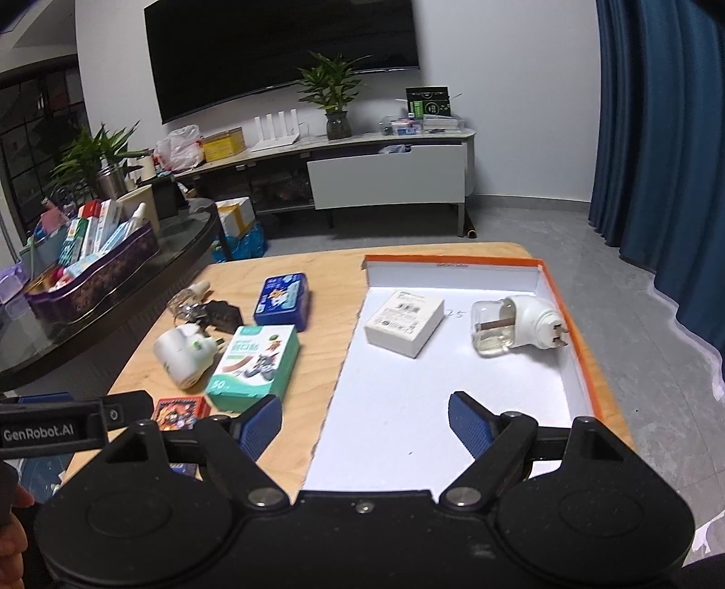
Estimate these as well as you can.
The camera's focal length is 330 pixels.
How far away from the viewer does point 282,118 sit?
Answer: 55.2 inches
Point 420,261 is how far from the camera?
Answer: 16.3 inches
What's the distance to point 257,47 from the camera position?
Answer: 45.8 inches
